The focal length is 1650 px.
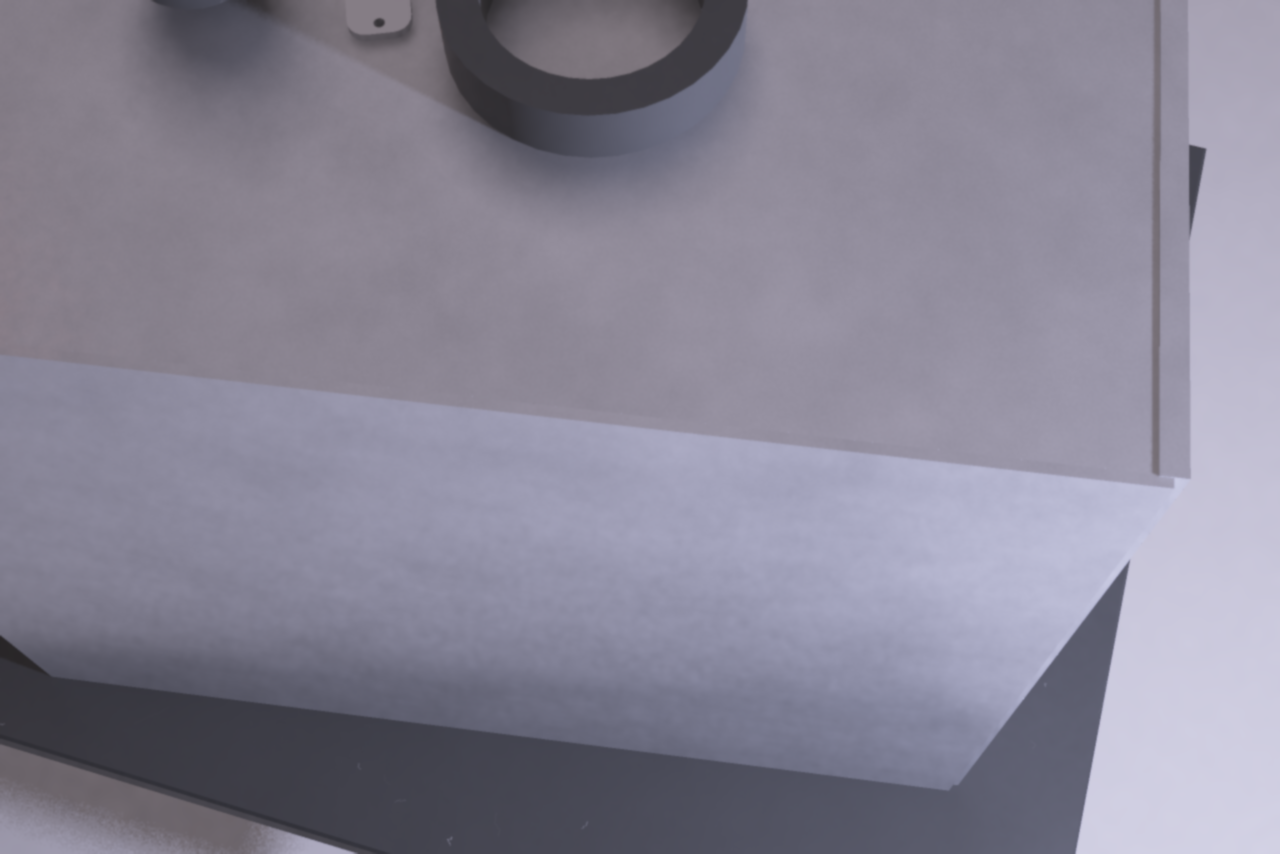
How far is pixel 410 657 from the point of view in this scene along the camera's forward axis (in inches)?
31.08

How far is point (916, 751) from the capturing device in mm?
826

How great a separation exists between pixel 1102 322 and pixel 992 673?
0.217 meters

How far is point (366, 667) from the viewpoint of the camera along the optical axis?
0.817 metres

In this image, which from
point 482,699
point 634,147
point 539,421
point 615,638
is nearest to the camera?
point 539,421

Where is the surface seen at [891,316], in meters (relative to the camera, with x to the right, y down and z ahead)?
(0.080, -0.035, 0.524)

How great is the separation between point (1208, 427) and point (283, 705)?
46.89 inches

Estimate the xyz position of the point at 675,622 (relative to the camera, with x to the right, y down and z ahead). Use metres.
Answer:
(0.015, 0.081, 0.685)

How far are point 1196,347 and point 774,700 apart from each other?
3.928 feet

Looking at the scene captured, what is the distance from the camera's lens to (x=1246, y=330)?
1824 millimetres

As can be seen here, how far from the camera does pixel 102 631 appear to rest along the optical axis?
821 mm

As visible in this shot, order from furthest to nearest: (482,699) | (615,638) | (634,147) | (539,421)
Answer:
(482,699)
(615,638)
(634,147)
(539,421)

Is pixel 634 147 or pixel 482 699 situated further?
pixel 482 699

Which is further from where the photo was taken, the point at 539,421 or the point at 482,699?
the point at 482,699

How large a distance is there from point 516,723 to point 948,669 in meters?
0.278

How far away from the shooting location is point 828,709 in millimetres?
776

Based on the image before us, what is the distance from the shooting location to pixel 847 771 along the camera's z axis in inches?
34.81

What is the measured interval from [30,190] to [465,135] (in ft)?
0.475

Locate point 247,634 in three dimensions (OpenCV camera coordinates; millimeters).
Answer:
(-188, 99, 790)

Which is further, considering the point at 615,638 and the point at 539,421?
the point at 615,638

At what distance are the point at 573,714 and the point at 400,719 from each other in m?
0.116

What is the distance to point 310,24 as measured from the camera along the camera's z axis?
0.574m

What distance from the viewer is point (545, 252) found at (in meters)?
0.535
